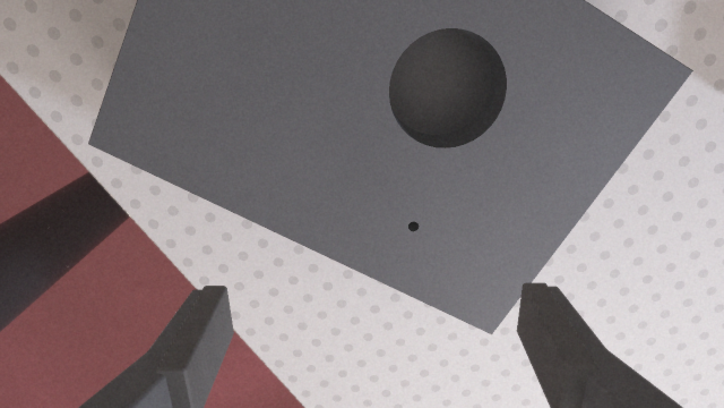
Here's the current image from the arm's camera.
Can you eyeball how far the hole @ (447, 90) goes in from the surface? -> 24 mm.
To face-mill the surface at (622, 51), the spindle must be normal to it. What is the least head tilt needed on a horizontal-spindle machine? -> 90°.
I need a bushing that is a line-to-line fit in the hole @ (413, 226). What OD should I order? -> 5 mm.
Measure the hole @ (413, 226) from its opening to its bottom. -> 8 mm.
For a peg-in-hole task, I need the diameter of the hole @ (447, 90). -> 48 mm.
